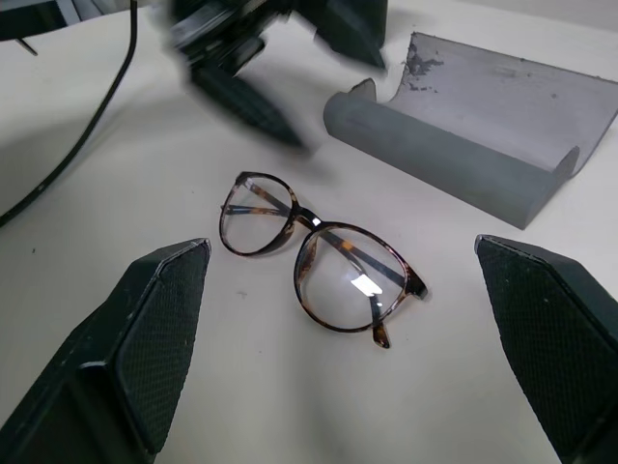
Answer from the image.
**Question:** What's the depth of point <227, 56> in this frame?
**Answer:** 20.4cm.

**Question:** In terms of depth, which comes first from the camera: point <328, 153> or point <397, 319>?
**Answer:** Point <397, 319>.

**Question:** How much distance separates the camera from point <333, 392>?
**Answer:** 15.1cm.

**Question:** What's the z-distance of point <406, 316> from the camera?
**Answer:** 17.4cm.

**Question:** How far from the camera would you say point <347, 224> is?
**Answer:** 19.6cm.

